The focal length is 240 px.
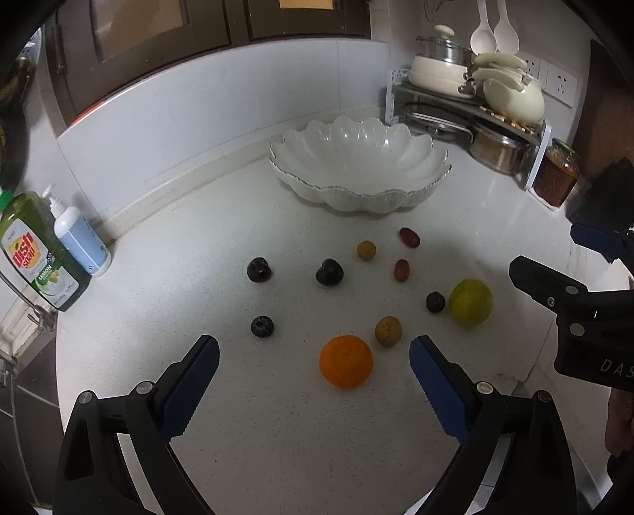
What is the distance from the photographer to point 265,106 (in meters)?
0.405

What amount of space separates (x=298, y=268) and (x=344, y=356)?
129 millimetres

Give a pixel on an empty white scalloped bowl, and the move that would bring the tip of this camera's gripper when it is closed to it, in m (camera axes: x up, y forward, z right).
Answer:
(358,166), offset (0.217, 0.272, 0.078)

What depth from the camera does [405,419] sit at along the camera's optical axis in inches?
6.71

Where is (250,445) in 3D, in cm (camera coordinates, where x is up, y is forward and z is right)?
(-15.3, 16.5, -5.5)

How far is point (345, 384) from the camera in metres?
0.178

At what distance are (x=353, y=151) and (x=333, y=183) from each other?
4.31 inches

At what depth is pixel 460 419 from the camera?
0.195 ft

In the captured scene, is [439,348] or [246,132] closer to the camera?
[439,348]

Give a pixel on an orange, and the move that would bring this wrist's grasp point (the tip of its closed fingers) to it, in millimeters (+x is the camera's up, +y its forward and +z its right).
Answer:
(346, 360), offset (-36, 48, 25)

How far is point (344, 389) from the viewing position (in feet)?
0.637

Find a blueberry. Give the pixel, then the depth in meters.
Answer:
[262,326], 0.225 meters

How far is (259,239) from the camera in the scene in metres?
0.316

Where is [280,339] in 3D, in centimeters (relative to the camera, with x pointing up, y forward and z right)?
(-6.9, 22.9, -3.3)

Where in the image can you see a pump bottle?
[81, 241]

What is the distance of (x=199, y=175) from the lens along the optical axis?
1.342ft

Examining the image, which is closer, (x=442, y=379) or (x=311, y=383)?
(x=442, y=379)

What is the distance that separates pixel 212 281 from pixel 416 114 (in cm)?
53.8

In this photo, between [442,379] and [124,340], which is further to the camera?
[124,340]

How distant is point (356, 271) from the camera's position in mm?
272

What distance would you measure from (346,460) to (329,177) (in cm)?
38.6
